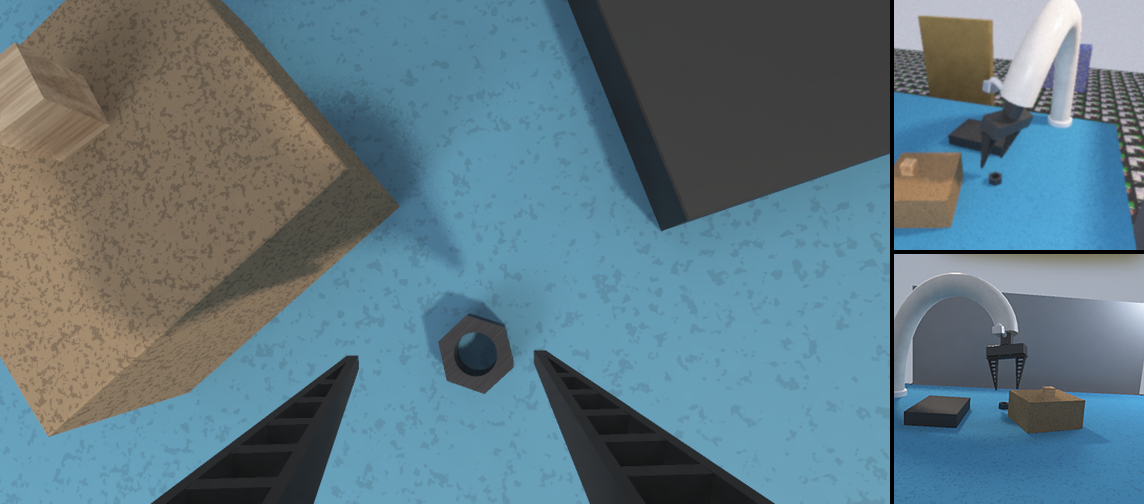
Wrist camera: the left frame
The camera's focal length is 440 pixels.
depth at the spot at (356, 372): 0.160 m.
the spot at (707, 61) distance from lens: 0.186 m.
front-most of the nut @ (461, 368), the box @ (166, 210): The box.
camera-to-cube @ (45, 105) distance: 0.156 m.
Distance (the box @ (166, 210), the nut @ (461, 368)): 0.141 m.
